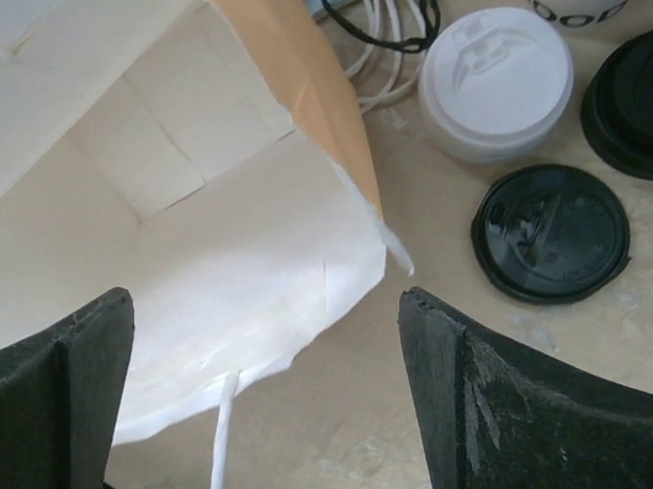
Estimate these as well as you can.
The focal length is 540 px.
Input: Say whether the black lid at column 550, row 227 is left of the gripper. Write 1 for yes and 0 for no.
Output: 0
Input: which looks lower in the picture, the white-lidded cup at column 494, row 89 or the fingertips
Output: The fingertips.
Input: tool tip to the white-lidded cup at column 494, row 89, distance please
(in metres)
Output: 0.25 metres.
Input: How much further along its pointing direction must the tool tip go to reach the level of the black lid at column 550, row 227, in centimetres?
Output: Roughly 13 centimetres.
